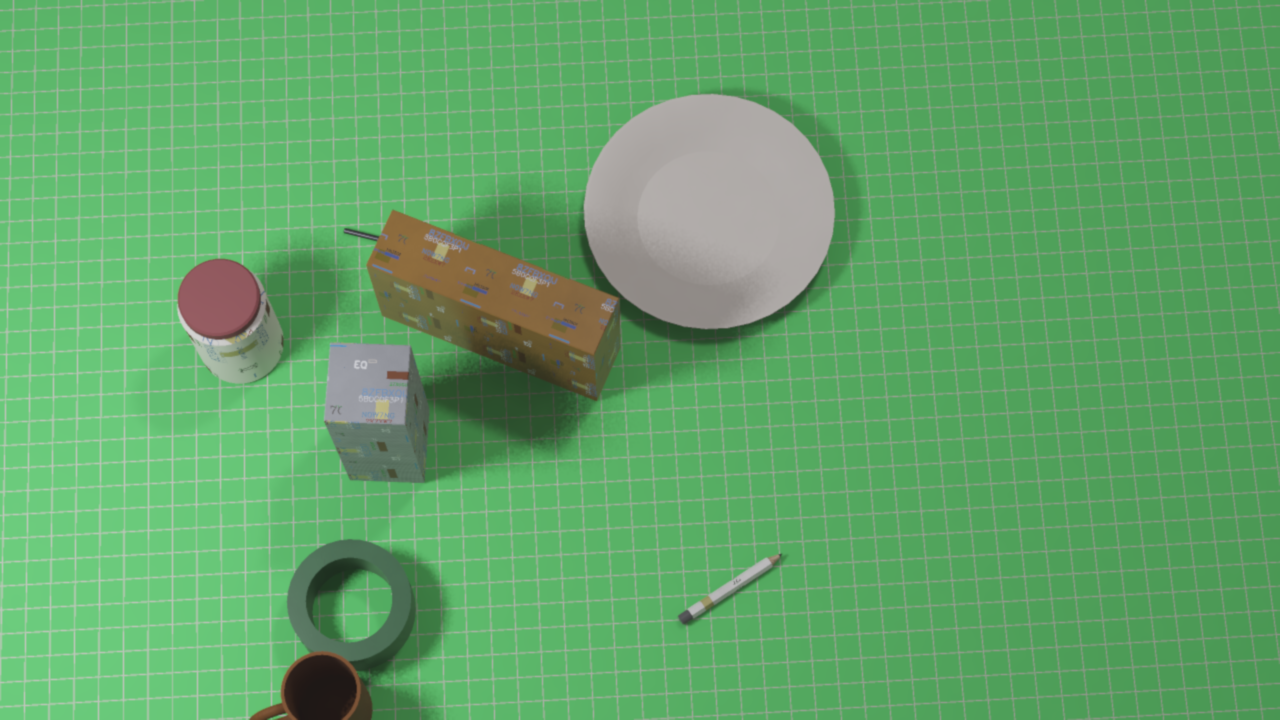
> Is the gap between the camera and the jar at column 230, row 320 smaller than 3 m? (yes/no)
yes
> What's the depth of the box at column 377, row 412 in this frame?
2.09 m
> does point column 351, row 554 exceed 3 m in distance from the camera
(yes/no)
no
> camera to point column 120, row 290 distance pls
2.33 m
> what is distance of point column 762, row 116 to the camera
2.36 m
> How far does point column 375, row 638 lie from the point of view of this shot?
2.19 m
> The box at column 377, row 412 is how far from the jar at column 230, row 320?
0.18 m
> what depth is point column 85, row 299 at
2.33 m
